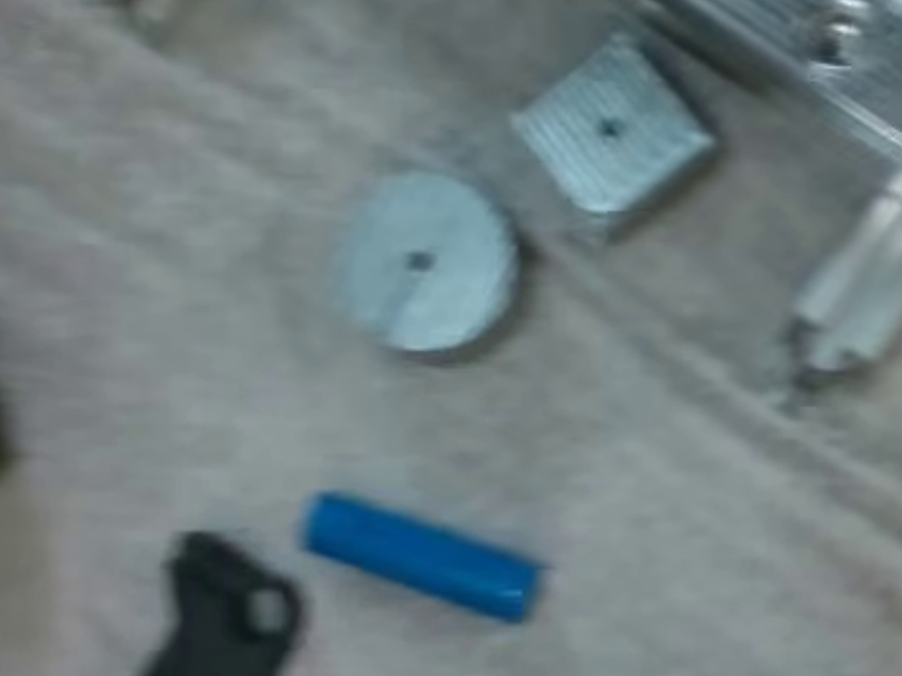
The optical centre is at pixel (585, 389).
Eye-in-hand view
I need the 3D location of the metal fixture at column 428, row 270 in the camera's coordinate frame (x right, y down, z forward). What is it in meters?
-0.042, -0.032, 0.414
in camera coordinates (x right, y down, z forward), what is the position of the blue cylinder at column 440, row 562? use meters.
-0.040, 0.047, 0.420
